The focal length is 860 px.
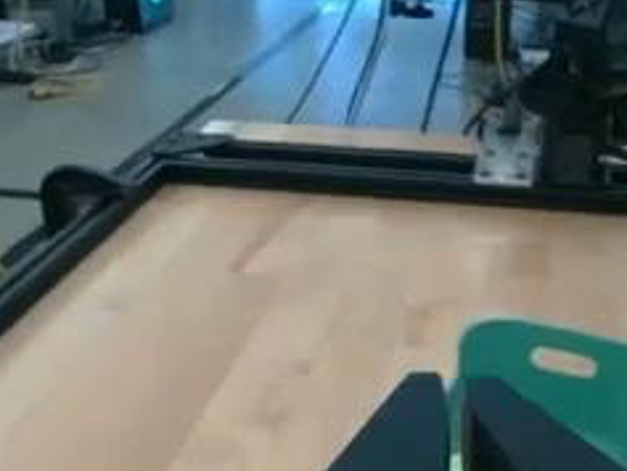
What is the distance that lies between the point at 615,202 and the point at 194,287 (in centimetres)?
35.0

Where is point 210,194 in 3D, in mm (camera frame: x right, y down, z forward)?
(-89, -35, 765)

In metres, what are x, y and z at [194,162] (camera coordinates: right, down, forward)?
(-0.107, -0.065, 0.795)

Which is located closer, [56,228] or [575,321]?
[575,321]

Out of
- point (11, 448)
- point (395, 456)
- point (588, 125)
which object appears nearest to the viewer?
point (395, 456)

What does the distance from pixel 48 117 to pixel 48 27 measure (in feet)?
3.437

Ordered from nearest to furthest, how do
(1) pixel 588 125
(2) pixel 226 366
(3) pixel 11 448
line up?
(3) pixel 11 448 → (2) pixel 226 366 → (1) pixel 588 125

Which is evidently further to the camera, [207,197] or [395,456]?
[207,197]

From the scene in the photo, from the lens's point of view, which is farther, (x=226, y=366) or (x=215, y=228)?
(x=215, y=228)

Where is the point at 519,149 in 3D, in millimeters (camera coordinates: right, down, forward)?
(181, -75, 742)

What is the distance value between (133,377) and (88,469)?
0.082 m

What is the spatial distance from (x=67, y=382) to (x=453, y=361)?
23.0cm

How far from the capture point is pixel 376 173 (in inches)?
29.92

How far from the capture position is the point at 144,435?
0.466 meters

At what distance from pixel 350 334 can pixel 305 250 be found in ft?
0.413

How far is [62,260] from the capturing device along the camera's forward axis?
0.639 m

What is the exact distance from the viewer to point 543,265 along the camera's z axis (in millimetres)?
624

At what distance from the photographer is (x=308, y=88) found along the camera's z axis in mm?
3734

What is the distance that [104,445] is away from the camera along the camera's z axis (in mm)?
460

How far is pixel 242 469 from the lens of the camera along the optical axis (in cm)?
43.7

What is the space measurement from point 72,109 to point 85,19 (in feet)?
4.557

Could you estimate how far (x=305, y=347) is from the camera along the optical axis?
1.771ft

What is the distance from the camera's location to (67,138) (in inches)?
135.64
